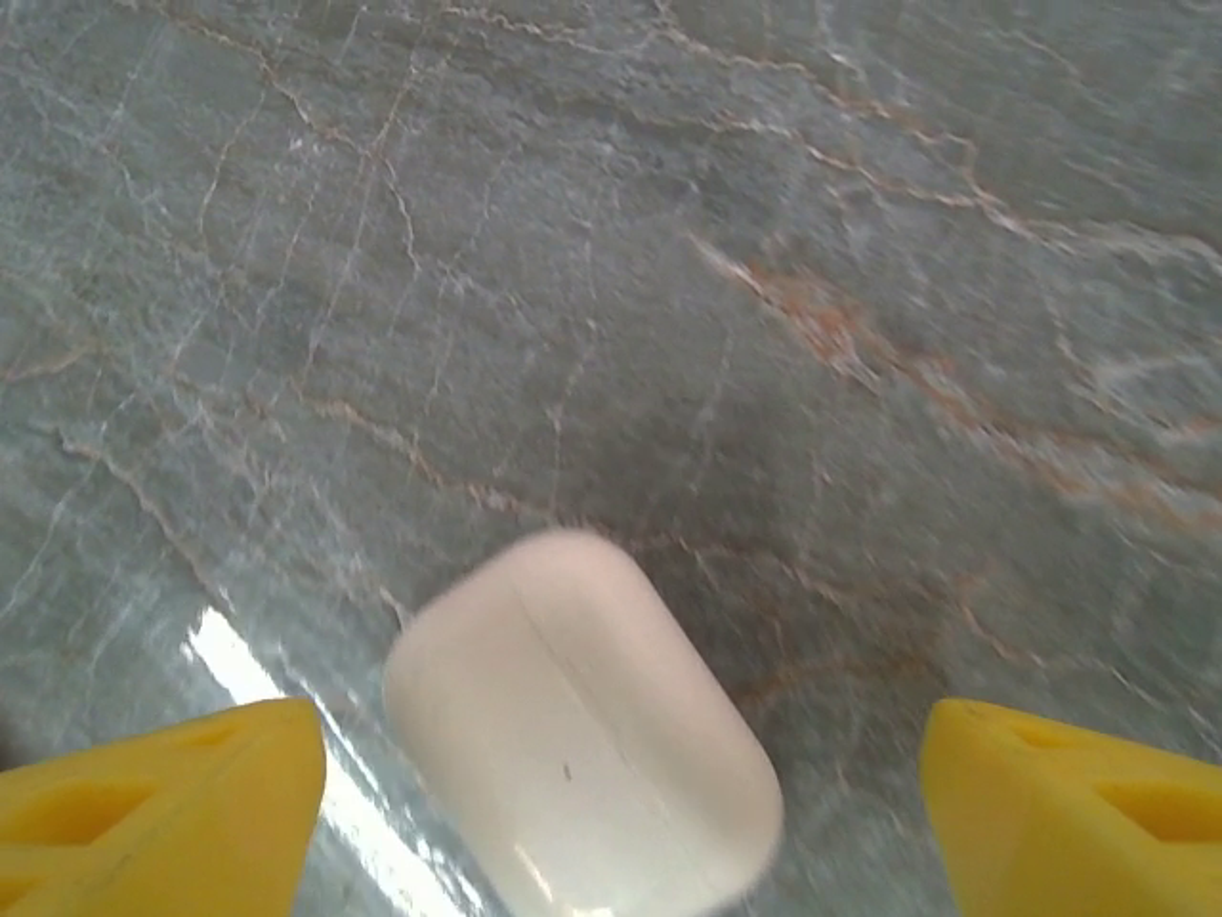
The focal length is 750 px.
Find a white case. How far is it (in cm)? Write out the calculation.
Position in the image: (583, 726)
Endpoints: (458, 834), (705, 667)
Size in the image = √((705 − 458)² + (834 − 667)²) = 298 px
Actual size ≈ 4.4 cm
Depth = focal length × actual size ÷ size in the image = 750 × 4.4 ÷ 298 = 11.1 cm
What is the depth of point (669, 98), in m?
0.12
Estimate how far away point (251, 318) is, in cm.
12.9
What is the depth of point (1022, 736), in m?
0.08
